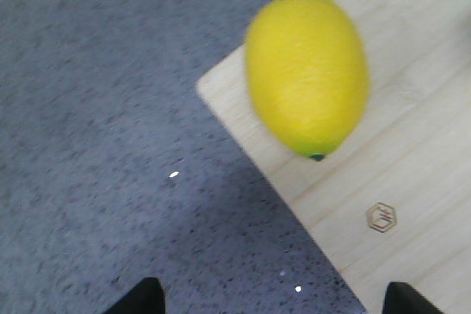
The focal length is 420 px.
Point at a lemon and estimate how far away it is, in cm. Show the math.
Location: (305, 58)
Opposite edges: (247, 80), (368, 80)
Size in pixels = 368 − 247 = 121 px
Actual size ≈ 6.2 cm
Distance from the camera = focal length × actual size ÷ size in pixels = 420 × 6.2 ÷ 121 = 21.5 cm
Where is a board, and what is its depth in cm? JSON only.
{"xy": [431, 200], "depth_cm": 24.8}
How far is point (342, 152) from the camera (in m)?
0.256
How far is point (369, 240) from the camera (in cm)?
24.8
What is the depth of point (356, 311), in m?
0.261
